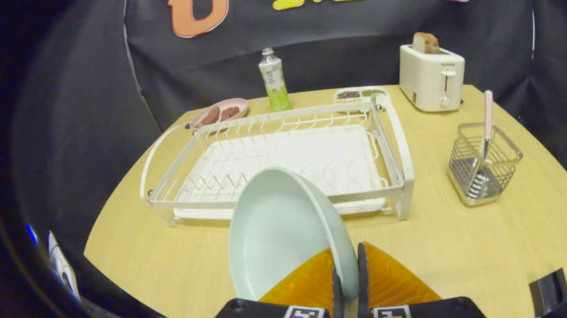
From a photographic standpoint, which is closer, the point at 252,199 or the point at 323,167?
the point at 252,199

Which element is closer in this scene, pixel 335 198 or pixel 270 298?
pixel 270 298

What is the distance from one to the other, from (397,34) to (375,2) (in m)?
0.155

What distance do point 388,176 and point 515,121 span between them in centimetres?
41.9

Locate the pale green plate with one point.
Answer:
(280, 229)

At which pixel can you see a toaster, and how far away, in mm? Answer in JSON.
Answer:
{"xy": [432, 77], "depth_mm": 382}

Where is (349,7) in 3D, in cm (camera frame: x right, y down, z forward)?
(16.2, -57.2, 54.8)

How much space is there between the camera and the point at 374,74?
0.676 m

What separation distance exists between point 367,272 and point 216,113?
71.4 cm

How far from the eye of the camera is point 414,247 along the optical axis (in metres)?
0.215

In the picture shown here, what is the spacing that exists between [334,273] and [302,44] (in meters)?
0.769

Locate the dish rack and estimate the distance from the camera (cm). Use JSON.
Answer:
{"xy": [289, 159], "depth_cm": 41.4}

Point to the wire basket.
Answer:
(483, 164)

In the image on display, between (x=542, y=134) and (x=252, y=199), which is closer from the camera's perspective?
(x=252, y=199)

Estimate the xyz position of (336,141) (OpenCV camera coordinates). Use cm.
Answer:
(10.1, -3.8, 42.1)

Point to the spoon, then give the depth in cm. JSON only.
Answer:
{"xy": [488, 114], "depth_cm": 21.0}

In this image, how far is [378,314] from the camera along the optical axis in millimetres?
58

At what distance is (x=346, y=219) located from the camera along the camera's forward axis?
11.17 inches

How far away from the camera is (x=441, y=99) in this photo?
0.403m

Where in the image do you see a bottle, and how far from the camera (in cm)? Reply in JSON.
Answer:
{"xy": [274, 81], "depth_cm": 55.3}

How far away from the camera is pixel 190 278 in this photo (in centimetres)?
26.3

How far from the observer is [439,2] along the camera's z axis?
423 mm

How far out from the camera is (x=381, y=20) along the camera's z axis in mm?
546
